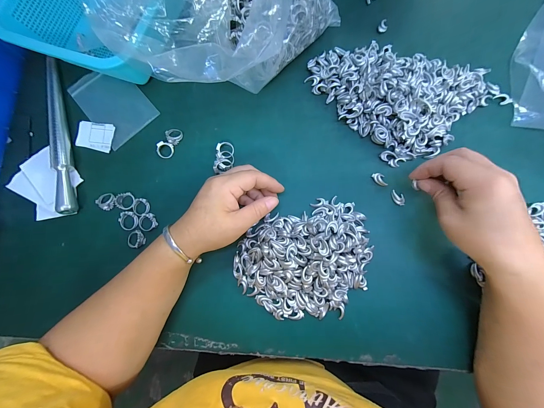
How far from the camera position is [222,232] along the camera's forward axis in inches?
9.19

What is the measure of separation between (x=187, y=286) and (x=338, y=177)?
22.9 centimetres

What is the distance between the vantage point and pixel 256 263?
279 millimetres

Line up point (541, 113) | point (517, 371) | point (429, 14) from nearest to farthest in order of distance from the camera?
point (517, 371), point (541, 113), point (429, 14)

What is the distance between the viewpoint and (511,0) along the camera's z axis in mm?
327

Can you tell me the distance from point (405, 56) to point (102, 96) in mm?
421

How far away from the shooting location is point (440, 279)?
271mm

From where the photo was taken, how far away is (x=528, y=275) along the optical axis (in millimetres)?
189

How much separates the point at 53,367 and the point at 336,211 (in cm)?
29.9

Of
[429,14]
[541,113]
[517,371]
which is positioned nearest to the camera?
[517,371]

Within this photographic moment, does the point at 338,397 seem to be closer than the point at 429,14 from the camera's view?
Yes

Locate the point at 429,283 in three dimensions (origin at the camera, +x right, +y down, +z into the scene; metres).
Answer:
(0.182, 0.091, 0.272)

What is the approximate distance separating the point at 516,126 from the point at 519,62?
0.291 feet

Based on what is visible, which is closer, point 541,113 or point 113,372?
point 113,372

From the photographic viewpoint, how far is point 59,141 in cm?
30.7

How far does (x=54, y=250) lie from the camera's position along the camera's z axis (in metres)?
0.316

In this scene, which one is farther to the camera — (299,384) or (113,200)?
(113,200)

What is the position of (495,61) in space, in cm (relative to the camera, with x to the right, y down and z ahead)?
(29.3, -18.7, 30.9)

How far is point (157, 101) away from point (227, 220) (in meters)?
0.217

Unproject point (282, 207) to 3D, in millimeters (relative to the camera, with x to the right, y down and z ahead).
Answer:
(14, 4, 294)

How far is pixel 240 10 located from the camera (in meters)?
0.269

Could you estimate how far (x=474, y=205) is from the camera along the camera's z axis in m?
0.204

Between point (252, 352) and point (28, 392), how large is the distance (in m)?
0.187
